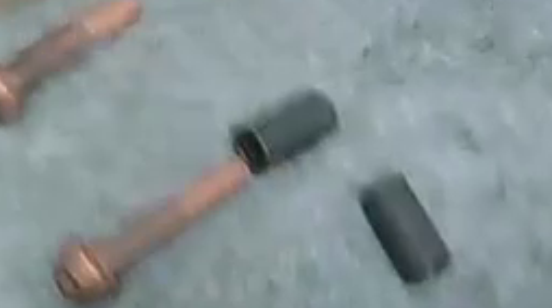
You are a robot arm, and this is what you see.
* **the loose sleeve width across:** 18 millimeters.
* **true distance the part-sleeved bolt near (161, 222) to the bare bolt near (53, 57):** 66 millimeters.
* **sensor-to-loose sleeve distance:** 326 millimeters.
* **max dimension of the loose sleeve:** 39 millimeters.
